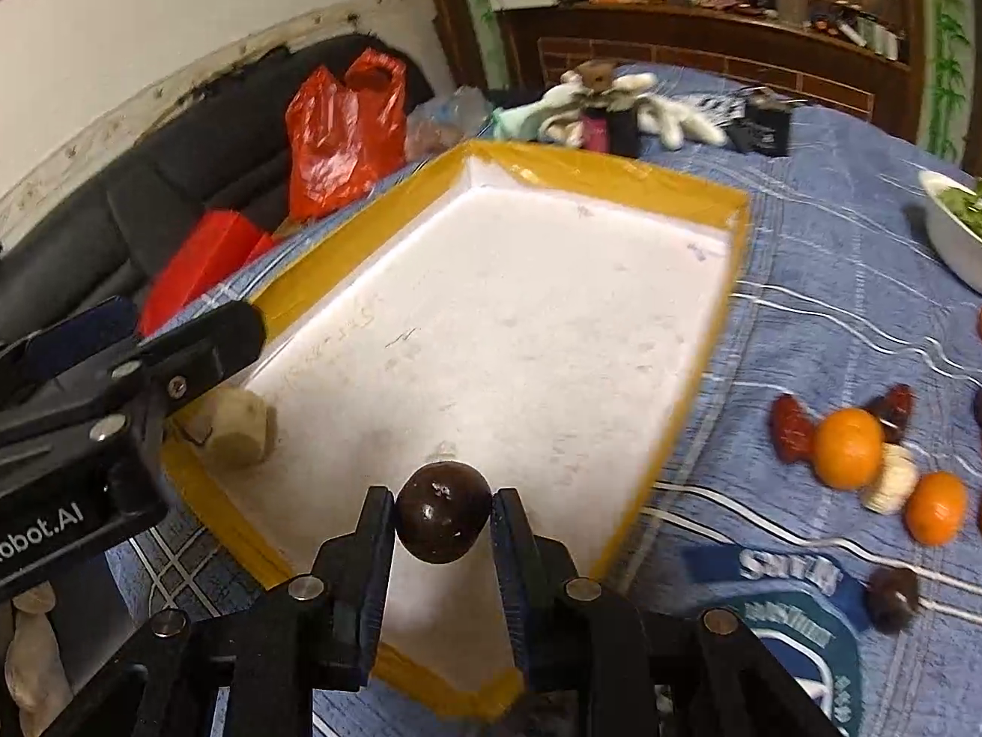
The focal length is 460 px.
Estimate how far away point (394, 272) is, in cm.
30.7
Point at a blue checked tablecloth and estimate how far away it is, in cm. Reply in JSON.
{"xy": [819, 329], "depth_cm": 19.1}
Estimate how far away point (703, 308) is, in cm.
22.5
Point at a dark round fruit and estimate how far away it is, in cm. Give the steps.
Position in the image: (443, 512)
Endpoints: (411, 555), (470, 466)
Size in pixels = √((470 - 411)² + (555 - 466)²) = 107 px
Real size ≈ 2.9 cm
Distance = focal length · real size / size in pixels = 460 · 2.9 / 107 = 12.5 cm
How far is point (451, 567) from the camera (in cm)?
17.1
